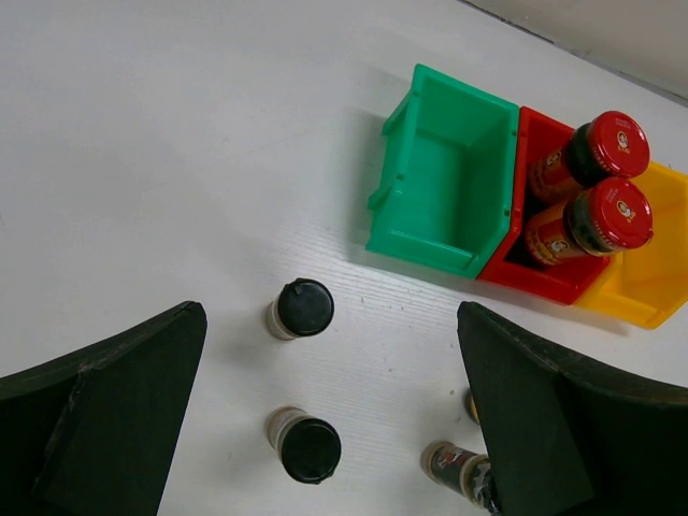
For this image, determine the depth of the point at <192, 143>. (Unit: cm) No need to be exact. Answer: about 40cm
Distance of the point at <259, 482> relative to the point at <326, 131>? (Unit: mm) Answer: about 342mm
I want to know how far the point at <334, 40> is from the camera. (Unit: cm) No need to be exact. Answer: about 48cm
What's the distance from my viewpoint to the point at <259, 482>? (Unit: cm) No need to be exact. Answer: about 36cm
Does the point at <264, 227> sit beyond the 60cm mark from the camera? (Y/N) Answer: N
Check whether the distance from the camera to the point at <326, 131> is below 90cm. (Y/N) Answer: Y
